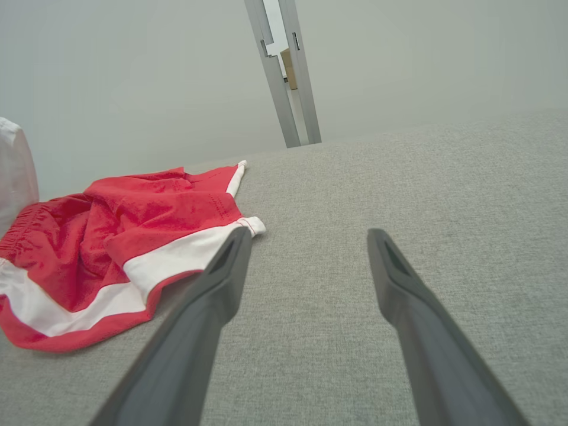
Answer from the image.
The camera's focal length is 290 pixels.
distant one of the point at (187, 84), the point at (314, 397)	The point at (187, 84)
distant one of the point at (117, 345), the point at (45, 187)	The point at (45, 187)
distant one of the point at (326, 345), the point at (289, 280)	The point at (289, 280)
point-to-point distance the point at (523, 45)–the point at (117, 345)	829 millimetres
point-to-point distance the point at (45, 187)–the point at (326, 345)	1171 millimetres
